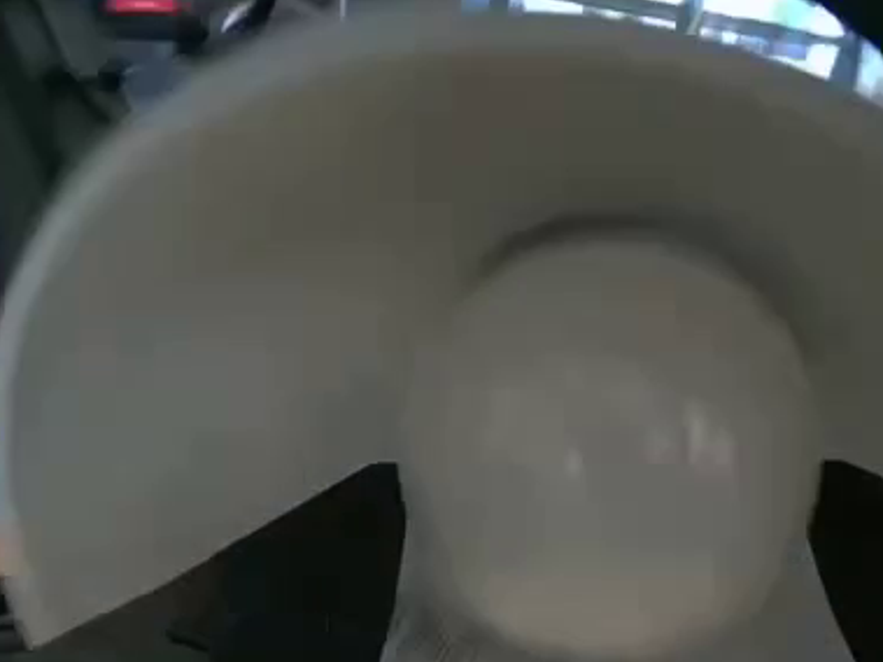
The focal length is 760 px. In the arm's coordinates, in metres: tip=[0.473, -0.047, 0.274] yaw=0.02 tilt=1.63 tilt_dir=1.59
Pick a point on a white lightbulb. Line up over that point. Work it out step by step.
White lightbulb: at (609, 444)
Going straight down, the gripper lands at: (613, 495)
Offset right in the picture ≈ -0.001 m
Offset up in the picture ≈ -0.003 m
Picture right, in the arm's axes = (cos(yaw), sin(yaw)) = (cos(0.02), sin(0.02)) = (1.000, 0.020)
Picture up, in the arm's axes = (-sin(yaw), cos(yaw)) = (-0.020, 1.000)
Move = offset right × picture right + offset up × picture up = -0.001 × (1.000, 0.020) + (-0.003) × (-0.020, 1.000) = (-0.001, -0.003) m
Target = tip + move = (0.473, -0.047) + (-0.001, -0.003) = (0.472, -0.050) m
Length of the move = √((-0.001)² + (-0.003)²) = 0.003 m
Lined up before the move (within 0.02 m)? 0.003 < 0.02, so yes
